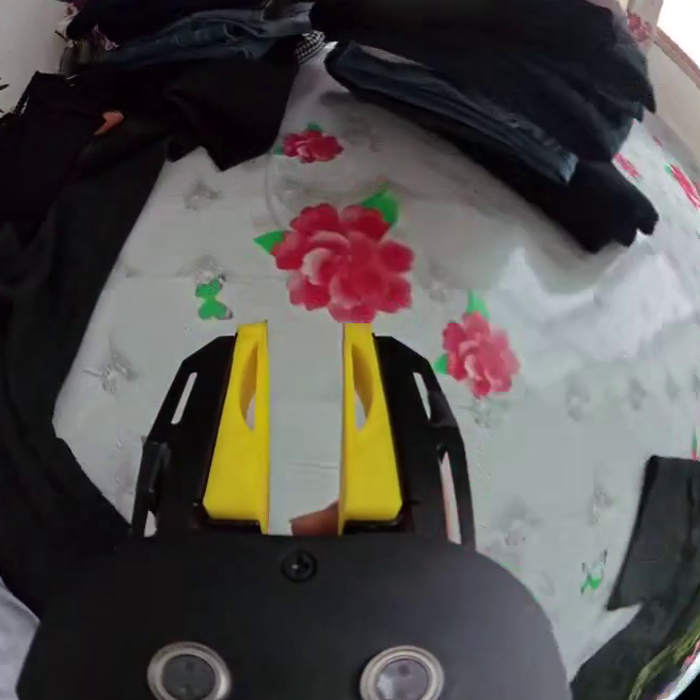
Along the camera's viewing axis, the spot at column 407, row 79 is 13 inches out.
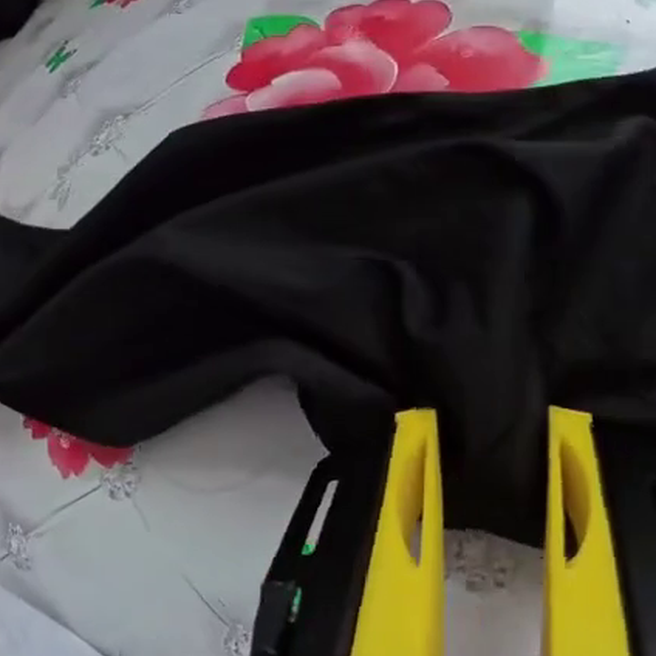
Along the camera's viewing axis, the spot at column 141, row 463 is 10 inches out.
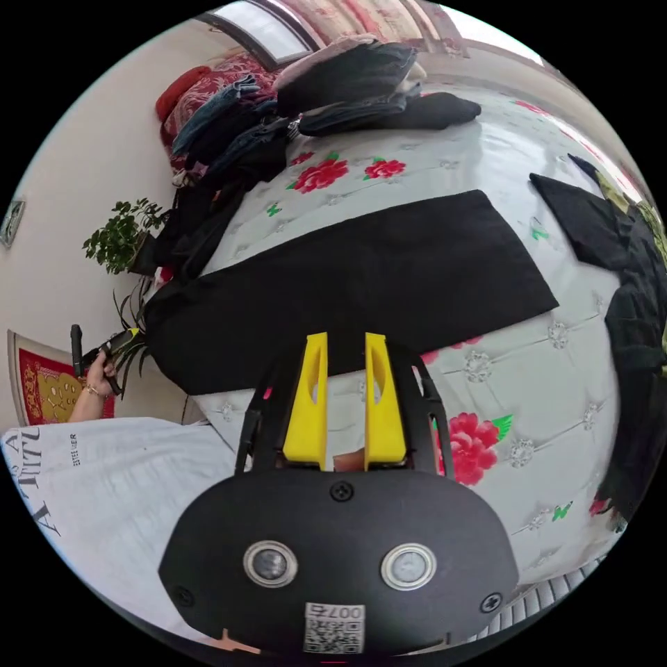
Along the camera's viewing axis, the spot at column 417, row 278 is 10 inches out.
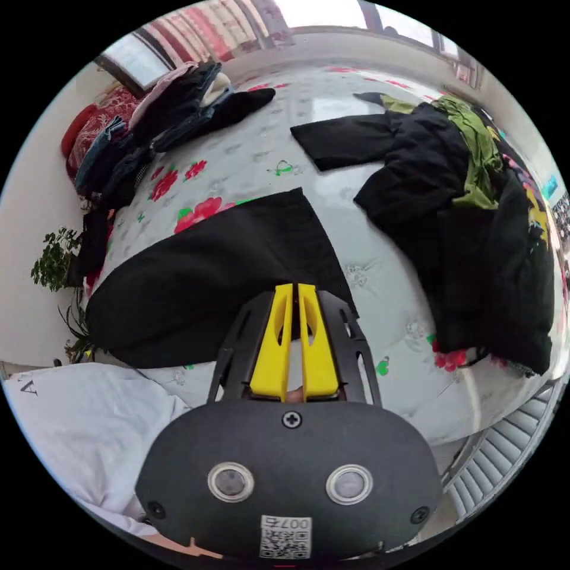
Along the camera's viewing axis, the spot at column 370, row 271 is 10 inches out.
